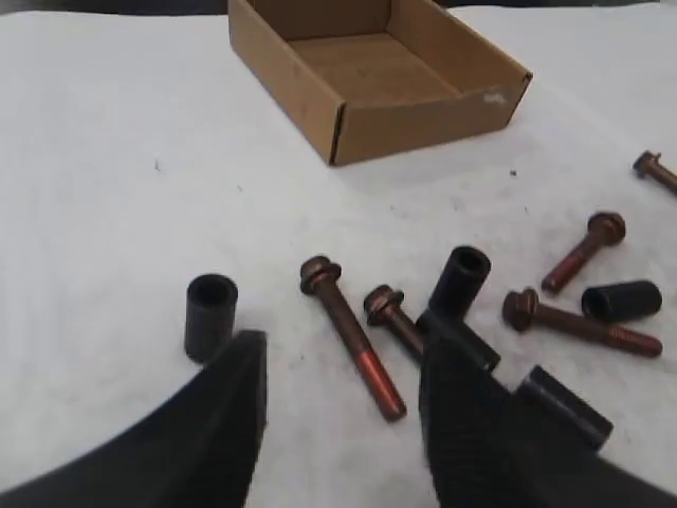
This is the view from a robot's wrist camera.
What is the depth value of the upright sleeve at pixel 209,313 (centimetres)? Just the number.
17.6
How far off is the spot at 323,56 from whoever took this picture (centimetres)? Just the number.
39.7
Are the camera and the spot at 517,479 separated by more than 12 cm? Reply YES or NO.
NO.
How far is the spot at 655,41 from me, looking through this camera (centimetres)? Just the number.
56.9
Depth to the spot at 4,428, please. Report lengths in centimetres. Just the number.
16.6
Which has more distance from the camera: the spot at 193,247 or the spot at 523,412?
spot at 193,247
